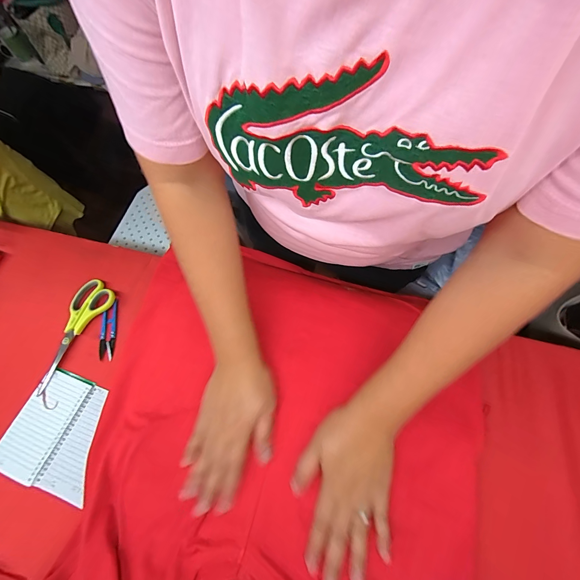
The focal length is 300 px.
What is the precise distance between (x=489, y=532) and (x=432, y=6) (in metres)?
0.49

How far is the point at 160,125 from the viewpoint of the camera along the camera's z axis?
0.26 metres

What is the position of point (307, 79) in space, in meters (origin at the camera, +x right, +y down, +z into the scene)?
(0.011, -0.124, 0.177)

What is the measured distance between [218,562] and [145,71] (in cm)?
48.4

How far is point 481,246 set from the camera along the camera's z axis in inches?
11.58

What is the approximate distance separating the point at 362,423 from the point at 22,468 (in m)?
0.45

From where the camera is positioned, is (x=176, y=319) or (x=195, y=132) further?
(x=176, y=319)

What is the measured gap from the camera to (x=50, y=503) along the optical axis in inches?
15.57

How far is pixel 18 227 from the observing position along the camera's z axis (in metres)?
0.59

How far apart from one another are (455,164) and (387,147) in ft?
0.15

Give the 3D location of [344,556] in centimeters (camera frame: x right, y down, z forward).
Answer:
(6.1, 29.8, 33.5)

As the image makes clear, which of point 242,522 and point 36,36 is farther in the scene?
point 36,36

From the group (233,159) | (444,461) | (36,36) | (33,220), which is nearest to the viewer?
(233,159)

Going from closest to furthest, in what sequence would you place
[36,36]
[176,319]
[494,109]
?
[494,109]
[176,319]
[36,36]

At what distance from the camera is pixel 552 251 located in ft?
0.77

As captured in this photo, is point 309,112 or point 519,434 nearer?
point 309,112

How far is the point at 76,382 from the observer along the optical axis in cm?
44.5

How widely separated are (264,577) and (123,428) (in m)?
0.25

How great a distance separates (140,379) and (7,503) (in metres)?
0.23

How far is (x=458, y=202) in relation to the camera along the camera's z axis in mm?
207

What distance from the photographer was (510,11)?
13.4 cm

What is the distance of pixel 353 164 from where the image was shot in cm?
22.4

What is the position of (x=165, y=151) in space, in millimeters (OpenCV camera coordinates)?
(-115, -128, 276)
